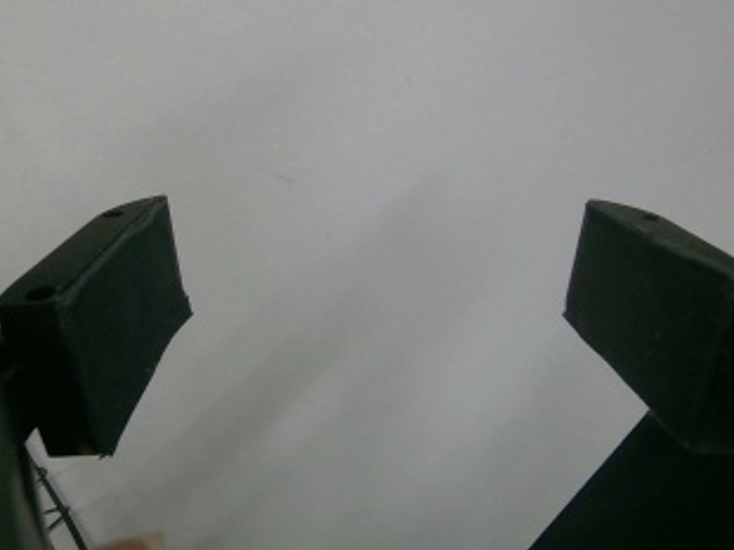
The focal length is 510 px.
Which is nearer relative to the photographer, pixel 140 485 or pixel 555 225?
pixel 140 485

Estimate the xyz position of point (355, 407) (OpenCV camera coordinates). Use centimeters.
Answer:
(-0.4, 4.7, 18.2)

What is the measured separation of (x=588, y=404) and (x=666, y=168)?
111mm

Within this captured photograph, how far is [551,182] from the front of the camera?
21.7 centimetres

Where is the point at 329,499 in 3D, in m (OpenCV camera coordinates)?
(-0.013, 0.076, 0.172)

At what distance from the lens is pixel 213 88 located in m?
0.21

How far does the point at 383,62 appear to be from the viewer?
0.22m

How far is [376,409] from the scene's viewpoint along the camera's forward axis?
0.18 m

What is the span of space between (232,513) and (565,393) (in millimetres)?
126

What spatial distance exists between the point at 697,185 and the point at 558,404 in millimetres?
119

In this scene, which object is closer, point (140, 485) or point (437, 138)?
point (140, 485)

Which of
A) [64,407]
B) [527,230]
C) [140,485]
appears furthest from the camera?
[527,230]

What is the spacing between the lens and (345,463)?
17.6cm

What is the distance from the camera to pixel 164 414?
0.17 meters

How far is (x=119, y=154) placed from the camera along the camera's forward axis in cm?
19.4

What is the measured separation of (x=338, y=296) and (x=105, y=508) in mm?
105

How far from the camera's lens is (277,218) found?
0.20 m

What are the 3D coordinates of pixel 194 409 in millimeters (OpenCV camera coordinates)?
(-60, 46, 174)

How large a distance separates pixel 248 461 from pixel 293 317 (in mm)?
52

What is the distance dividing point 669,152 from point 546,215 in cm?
6.8

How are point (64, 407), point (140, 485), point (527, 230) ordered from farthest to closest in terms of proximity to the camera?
1. point (527, 230)
2. point (140, 485)
3. point (64, 407)

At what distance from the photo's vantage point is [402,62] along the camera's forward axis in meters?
0.22

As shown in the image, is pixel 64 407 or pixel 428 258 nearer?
pixel 64 407
